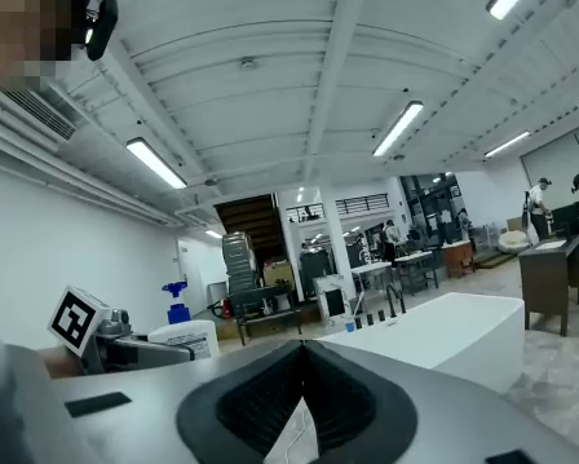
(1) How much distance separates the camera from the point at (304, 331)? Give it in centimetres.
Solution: 285.2 cm
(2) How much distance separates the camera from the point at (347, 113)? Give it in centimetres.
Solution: 226.7 cm
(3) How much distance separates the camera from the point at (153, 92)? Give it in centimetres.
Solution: 140.0 cm
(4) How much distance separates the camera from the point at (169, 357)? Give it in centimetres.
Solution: 17.9 cm
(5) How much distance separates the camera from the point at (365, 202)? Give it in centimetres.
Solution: 502.6 cm
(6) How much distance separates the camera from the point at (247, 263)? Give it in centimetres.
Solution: 375.1 cm
